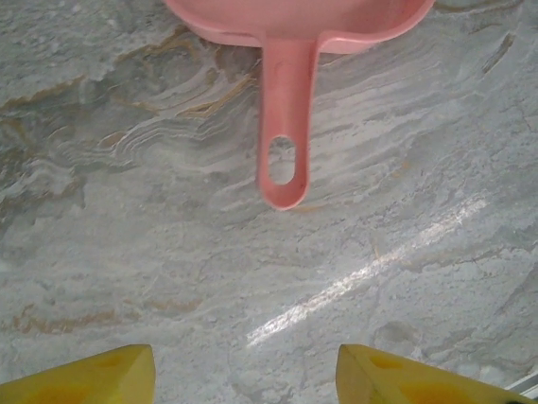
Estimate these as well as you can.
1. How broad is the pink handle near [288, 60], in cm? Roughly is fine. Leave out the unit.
2
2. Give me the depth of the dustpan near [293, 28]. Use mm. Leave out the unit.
198
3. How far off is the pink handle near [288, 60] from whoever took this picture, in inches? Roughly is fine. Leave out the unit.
7
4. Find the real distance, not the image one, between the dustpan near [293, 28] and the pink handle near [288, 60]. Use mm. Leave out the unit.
32
